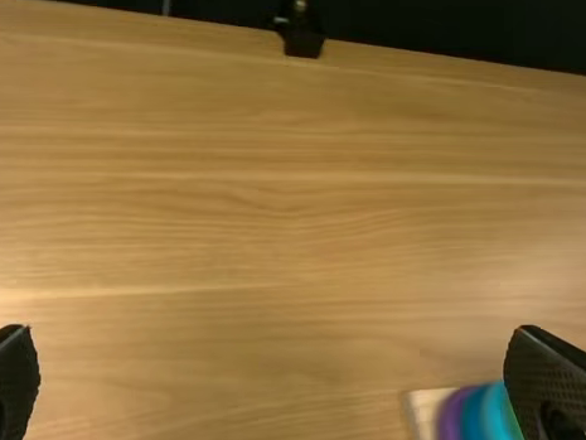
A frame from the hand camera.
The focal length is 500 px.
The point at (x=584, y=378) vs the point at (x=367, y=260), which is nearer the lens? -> the point at (x=584, y=378)
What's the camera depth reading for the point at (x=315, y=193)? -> 45.9 cm
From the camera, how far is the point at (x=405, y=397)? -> 36.6 cm
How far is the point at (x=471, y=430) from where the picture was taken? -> 31.0 cm
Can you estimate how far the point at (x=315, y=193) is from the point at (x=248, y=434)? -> 21.9 cm
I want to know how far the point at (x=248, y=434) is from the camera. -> 31.6 cm
